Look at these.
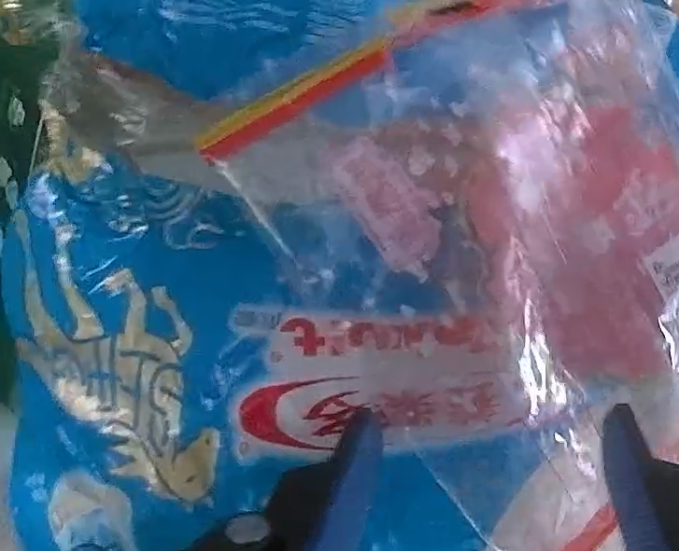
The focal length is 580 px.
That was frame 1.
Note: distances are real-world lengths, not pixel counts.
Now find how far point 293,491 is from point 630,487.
57 mm.

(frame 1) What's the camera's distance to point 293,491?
88 mm.

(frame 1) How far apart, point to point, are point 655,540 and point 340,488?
50 mm.

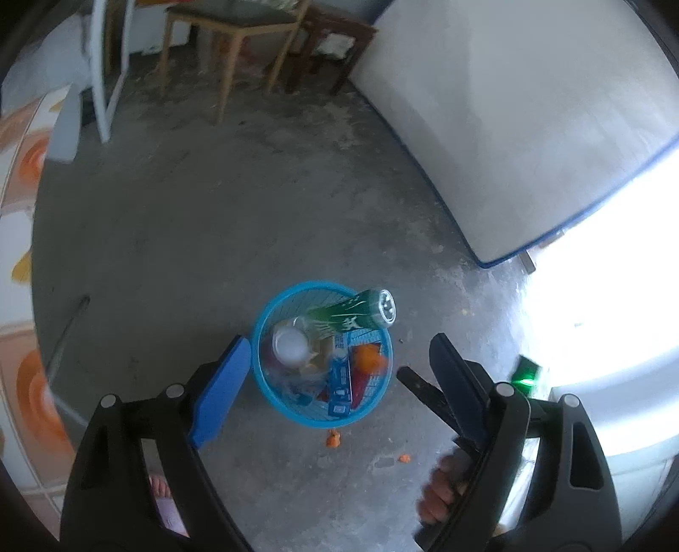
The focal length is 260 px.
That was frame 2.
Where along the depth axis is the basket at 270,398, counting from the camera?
356 mm.

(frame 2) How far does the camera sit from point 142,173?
582 mm.

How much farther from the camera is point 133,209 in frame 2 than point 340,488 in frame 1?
450 mm.

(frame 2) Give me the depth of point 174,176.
629 mm.

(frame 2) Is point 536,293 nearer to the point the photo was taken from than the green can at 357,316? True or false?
False.

